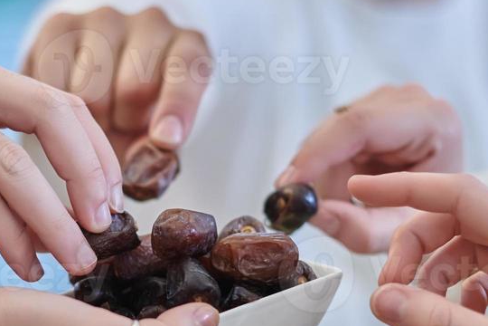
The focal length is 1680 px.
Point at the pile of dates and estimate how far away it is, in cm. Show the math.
Position in the image: (195, 259)
Opposite edges: (73, 281), (294, 243)
Span in pixels = √((294 − 73)² + (281 − 243)²) = 224 px
Real span ≈ 11.5 cm
Depth = focal length × real span / span in pixels = 1680 × 11.5 / 224 = 86.2 cm
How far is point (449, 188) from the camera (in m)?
0.83
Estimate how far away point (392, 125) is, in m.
1.07
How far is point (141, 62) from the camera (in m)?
1.08
